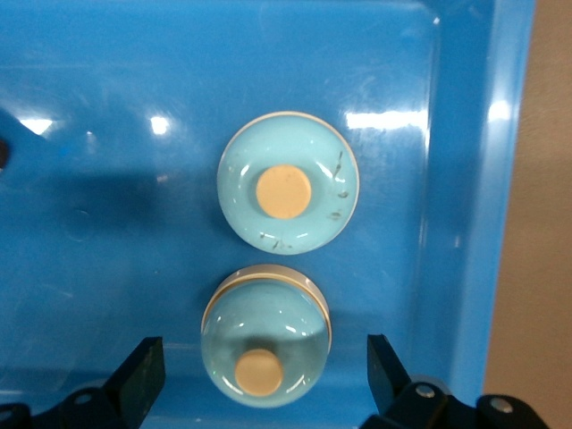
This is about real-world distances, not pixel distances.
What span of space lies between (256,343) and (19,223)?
0.456 ft

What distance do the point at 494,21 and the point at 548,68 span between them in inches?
2.08

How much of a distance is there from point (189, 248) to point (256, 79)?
3.49 inches

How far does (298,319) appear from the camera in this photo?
0.147 m

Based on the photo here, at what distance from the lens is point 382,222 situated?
0.170 metres

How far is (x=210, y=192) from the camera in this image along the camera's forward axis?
17.1cm

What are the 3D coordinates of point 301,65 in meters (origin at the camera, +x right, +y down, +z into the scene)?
(0.006, -0.069, 0.159)

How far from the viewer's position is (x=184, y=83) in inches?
6.40

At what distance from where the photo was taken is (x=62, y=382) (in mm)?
191

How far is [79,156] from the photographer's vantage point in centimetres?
17.0

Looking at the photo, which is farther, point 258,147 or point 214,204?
point 214,204

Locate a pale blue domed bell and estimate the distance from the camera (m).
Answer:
(265, 336), 0.142 m

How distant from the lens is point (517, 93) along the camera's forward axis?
0.131 m

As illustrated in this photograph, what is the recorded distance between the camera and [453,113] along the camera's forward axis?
14.8cm

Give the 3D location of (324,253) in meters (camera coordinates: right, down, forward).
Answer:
(0.018, 0.019, 0.174)

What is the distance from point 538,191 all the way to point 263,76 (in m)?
0.145

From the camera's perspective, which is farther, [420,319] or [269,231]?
[420,319]

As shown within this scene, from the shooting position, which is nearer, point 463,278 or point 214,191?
point 463,278
